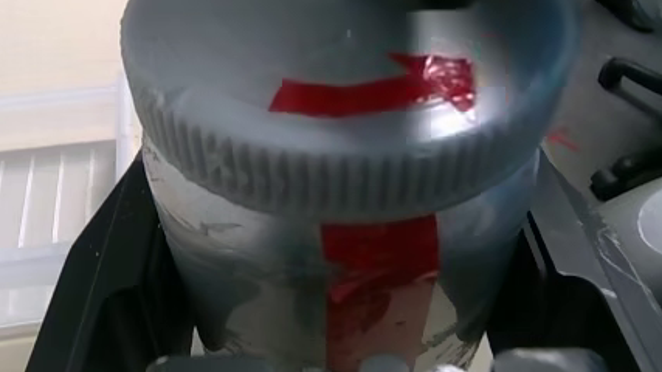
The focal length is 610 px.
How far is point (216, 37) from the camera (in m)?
0.081
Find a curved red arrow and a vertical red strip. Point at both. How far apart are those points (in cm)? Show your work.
Curved red arrow: at (434, 79), depth: about 7.4 cm
Vertical red strip: at (380, 293), depth: about 8.2 cm
Gap across the image: about 2.9 cm
Depth gap = 8.2 - 7.4 = 0.8 cm
Total distance = sqrt(gap across the image^2 + depth gap^2) = sqrt(2.9^2 + 0.8^2) = 3.0 cm
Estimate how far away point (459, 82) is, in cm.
7.3
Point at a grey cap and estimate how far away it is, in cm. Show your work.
Location: (298, 95)
Edge pixels: (123, 29), (555, 105)
Apparent span = sqrt((555 - 123)^2 + (105 - 29)^2) = 439 px
Real span: about 5.6 cm
Distance = focal length * real span / apparent span = 610 * 5.6 / 439 = 7.8 cm
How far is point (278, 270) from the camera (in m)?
0.081
